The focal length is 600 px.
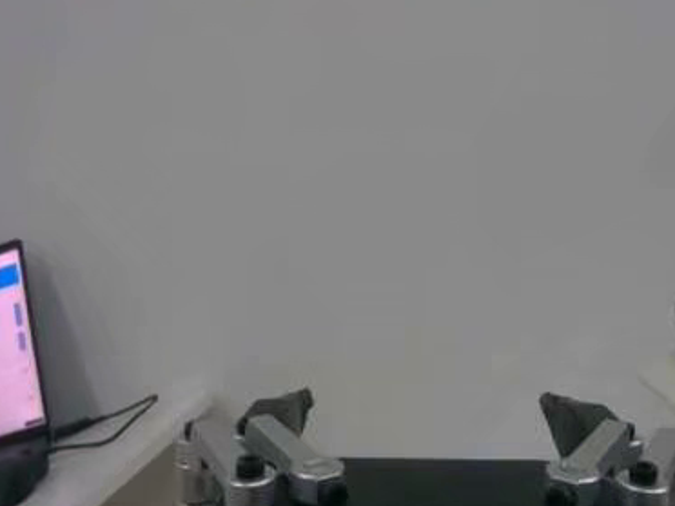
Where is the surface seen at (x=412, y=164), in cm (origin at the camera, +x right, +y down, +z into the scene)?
(9.1, -10.5, 70.2)

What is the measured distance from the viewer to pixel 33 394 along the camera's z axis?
77.3 cm

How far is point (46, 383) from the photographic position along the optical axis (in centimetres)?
83.9

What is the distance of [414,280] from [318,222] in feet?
0.447

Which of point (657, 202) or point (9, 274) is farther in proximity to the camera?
point (9, 274)

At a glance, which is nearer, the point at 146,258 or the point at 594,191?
the point at 594,191

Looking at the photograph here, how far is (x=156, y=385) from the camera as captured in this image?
0.801m

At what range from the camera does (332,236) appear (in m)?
0.731

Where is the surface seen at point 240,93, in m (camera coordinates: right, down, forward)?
(-0.115, -0.194, 0.744)

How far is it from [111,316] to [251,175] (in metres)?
0.264

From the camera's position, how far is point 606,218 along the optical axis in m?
0.656

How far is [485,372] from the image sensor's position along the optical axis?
70.2 cm

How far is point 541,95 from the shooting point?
66.2cm

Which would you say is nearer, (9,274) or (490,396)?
(490,396)

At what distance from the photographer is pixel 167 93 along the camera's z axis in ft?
2.511

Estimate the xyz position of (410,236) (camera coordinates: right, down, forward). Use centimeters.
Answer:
(8.9, -1.9, 70.9)

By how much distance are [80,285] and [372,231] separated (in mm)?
392

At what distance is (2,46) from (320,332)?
545mm

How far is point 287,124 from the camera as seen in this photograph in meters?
0.734

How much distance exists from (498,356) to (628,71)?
0.360 metres

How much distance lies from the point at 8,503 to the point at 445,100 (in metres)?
0.587
